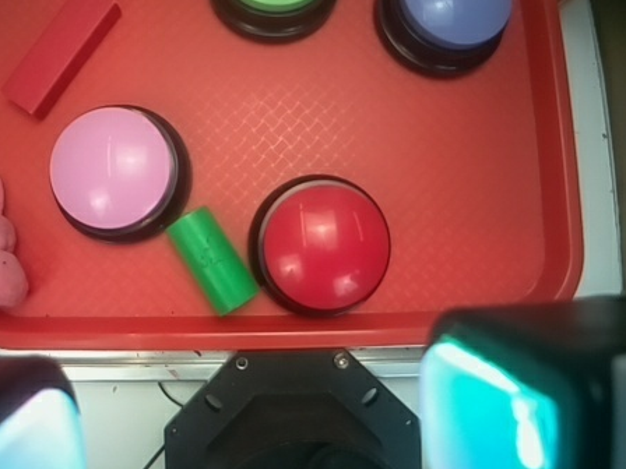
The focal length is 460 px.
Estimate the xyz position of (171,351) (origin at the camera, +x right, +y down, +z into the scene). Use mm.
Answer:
(-87, 73, 280)

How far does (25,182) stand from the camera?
27.1 centimetres

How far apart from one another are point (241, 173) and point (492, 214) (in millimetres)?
167

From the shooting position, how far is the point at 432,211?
1.017ft

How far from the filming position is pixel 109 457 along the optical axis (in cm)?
27.5

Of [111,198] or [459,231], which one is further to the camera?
[459,231]

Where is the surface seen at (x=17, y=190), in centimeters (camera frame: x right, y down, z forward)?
(-18.7, -2.8, 27.0)

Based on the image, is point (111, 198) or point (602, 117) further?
point (602, 117)

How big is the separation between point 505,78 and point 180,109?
22.1 cm

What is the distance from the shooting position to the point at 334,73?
1.004 ft

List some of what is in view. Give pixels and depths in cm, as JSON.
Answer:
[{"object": "blue button", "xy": [452, 0], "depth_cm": 28.7}, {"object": "green cylinder", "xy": [211, 258], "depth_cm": 25.9}, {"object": "small red rectangular block", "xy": [62, 49], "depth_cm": 26.7}, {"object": "pink button", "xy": [115, 170], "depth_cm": 24.9}, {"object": "red tray", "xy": [500, 198], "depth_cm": 31.8}, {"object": "red button", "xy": [322, 242], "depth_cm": 26.3}]

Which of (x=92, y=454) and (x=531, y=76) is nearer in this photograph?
(x=92, y=454)

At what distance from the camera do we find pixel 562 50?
32.1cm

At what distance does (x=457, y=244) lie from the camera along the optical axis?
1.020 feet

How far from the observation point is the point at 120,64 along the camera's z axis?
0.935 ft

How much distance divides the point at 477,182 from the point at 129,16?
257 mm

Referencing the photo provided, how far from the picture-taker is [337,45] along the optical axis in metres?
0.31

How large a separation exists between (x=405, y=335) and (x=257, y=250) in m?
0.10
